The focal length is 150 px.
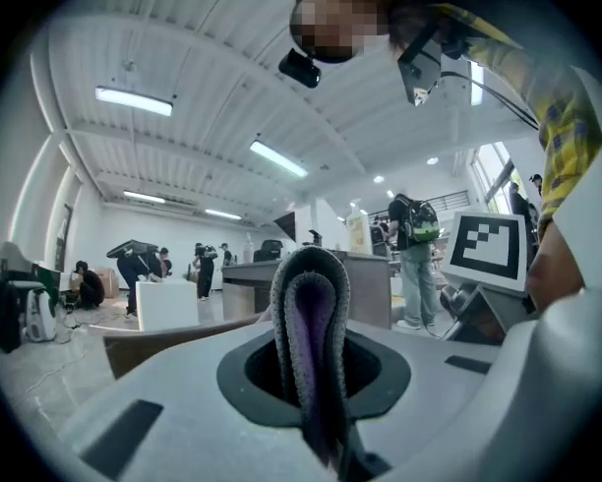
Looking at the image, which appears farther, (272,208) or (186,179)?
(272,208)

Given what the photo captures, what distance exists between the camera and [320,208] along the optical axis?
408.7 cm

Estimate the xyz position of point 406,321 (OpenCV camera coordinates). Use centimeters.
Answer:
(119.2, 91.6, 134.2)

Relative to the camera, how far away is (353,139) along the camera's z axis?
227.7 cm

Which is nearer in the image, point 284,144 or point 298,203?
point 284,144

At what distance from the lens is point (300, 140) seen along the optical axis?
7.706 ft

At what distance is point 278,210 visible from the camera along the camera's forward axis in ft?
17.17

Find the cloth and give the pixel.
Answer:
(310, 317)

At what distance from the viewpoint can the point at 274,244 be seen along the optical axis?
2024 mm

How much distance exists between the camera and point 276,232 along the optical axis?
6.27 metres

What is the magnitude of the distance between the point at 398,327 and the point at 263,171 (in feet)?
12.24

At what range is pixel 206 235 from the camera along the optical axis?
181.65 inches

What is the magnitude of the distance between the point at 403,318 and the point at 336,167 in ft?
10.23

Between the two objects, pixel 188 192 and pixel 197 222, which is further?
pixel 197 222

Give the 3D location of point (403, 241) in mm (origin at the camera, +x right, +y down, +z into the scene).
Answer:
(1113, 4, 1416)

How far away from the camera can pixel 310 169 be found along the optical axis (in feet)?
10.50

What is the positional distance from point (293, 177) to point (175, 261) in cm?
429.9

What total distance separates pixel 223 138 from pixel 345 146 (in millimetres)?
2140
